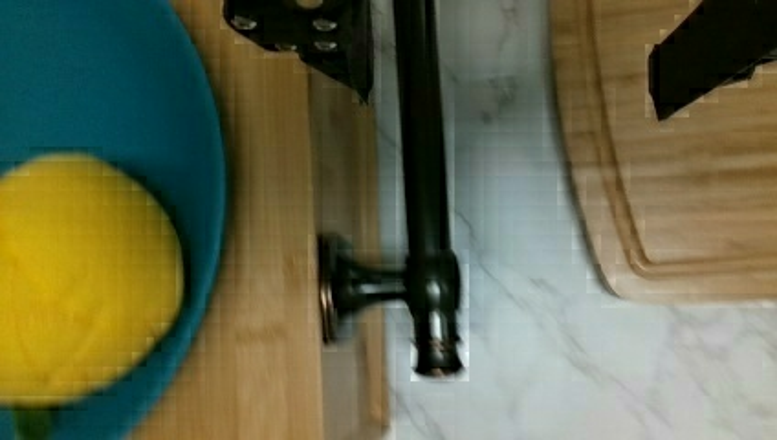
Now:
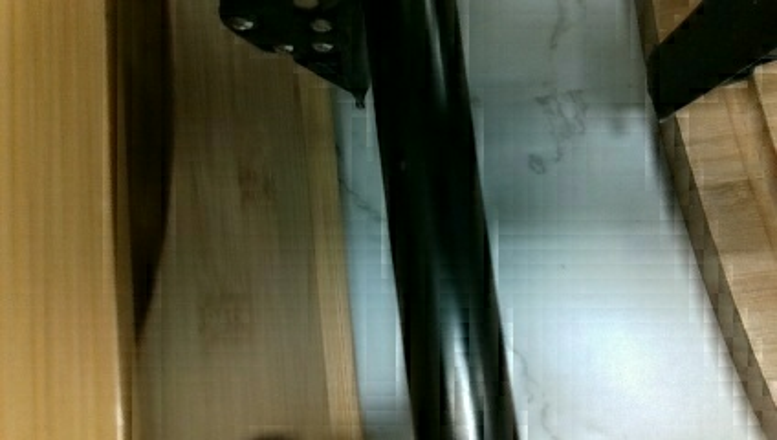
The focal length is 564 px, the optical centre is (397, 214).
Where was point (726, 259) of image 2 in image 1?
[576, 171]
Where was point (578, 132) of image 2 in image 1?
[510, 101]
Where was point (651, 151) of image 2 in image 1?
[549, 113]
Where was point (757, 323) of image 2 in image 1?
[589, 204]
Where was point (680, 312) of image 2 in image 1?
[556, 202]
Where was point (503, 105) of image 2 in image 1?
[469, 82]
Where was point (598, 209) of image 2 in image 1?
[517, 145]
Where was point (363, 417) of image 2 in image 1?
[380, 250]
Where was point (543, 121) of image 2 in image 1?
[491, 93]
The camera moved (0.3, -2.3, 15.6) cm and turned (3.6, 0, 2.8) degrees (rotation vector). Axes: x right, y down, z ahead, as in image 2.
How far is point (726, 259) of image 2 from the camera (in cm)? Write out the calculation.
In image 1: (576, 171)
Lens distortion: small
Without the rotation = (576, 171) rotated by (-3.6, 0, -2.8) degrees = (574, 198)
Shift in x = 574 - 726 = -152 px
Pixels from centre = 574 - 397 = 177 px
Depth = (focal length * move right - pixels from centre * move ahead) / shift = (564 * 0.3 - 177 * 15.6) / (-152) = (169.2 - 2761.2) / (-152) = -2592 / (-152) = 17.1 cm
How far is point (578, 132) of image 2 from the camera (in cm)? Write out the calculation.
In image 1: (510, 101)
Lens distortion: small
Without the rotation = (510, 101) rotated by (-3.6, 0, -2.8) degrees = (504, 132)
Shift in x = 504 - 578 = -74 px
Pixels from centre = 504 - 397 = 107 px
Depth = (focal length * move right - pixels from centre * move ahead) / shift = (564 * 0.3 - 107 * 15.6) / (-74) = (169.2 - 1669.2) / (-74) = -1500 / (-74) = 20.3 cm
